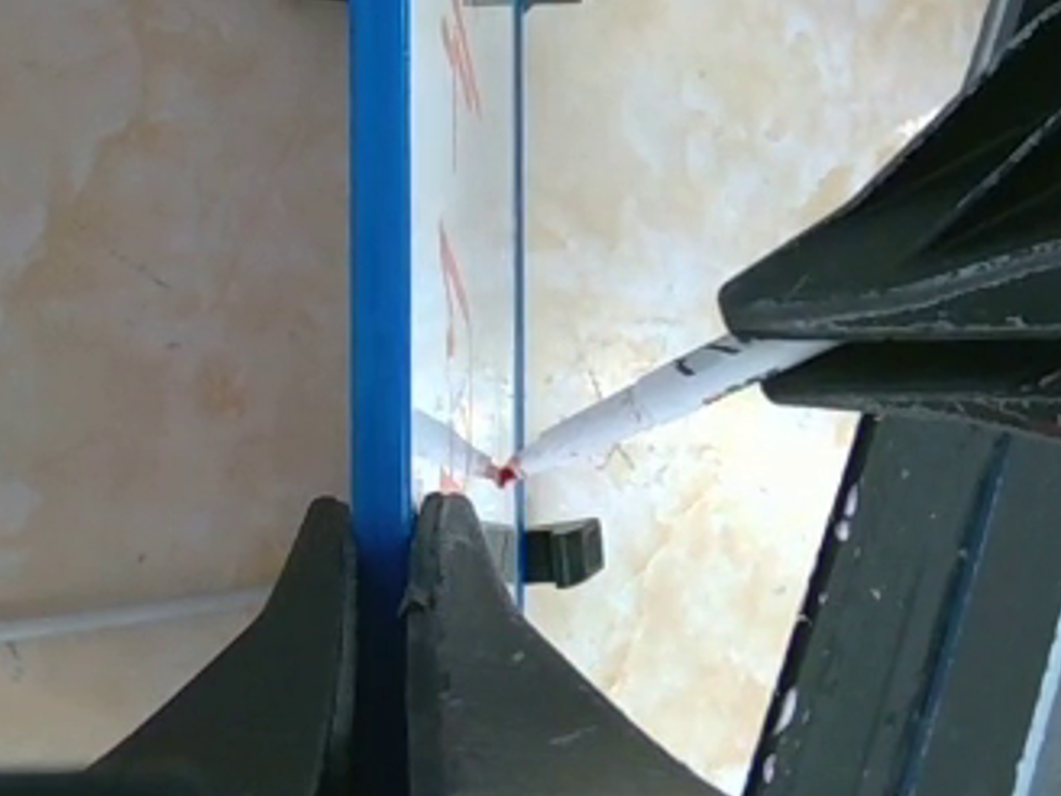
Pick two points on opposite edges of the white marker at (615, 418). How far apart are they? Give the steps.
Physical size ≈ 5.9 cm
Edge pixels: (503, 471), (782, 340)
Size in the image = √((782 - 503)² + (471 - 340)²) = 308 px
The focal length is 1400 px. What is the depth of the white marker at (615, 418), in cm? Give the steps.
Depth = focal length · physical size / size in the image = 1400 · 5.9 / 308 = 26.8 cm
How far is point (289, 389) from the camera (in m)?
0.334
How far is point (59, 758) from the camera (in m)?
0.305
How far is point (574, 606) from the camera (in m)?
0.382
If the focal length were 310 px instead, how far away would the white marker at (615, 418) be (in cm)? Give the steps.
Depth = focal length · physical size / size in the image = 310 · 5.9 / 308 = 5.9 cm
